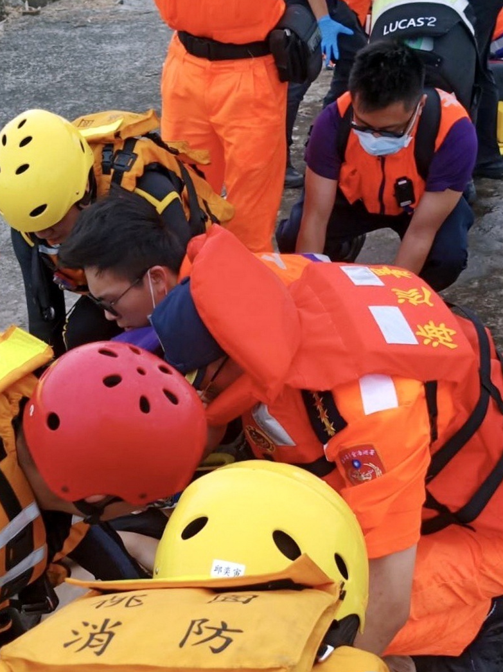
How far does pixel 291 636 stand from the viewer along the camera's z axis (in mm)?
1324

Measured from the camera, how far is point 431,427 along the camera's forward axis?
2377 mm

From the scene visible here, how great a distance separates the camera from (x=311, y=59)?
4.22 m

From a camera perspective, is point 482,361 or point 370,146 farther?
point 370,146

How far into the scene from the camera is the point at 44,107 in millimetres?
7766

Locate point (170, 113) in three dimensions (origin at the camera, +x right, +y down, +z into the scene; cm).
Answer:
(-40, -110, 435)

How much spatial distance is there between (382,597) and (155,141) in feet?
6.55

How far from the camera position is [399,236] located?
5.14 meters

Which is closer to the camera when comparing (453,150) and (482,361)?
(482,361)

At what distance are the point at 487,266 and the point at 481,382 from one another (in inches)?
102

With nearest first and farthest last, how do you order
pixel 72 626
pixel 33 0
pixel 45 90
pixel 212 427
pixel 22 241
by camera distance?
pixel 72 626 → pixel 212 427 → pixel 22 241 → pixel 45 90 → pixel 33 0

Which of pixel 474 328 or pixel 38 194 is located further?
pixel 38 194

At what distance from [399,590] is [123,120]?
2.10m

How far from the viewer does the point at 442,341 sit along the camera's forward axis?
7.68ft

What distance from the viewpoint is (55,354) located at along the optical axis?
3.91 meters

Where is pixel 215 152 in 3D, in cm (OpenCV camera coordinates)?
(-18, -94, 445)

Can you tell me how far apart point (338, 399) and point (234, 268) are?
1.44 feet

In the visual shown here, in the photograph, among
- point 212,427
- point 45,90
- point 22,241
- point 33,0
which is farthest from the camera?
point 33,0

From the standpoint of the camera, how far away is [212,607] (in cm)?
141

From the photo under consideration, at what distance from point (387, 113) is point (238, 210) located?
92cm

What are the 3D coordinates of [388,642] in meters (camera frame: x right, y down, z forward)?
(0.38, 0.84, 2.38)

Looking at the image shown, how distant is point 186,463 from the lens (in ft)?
6.87

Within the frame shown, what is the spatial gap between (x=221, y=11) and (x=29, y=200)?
4.70ft
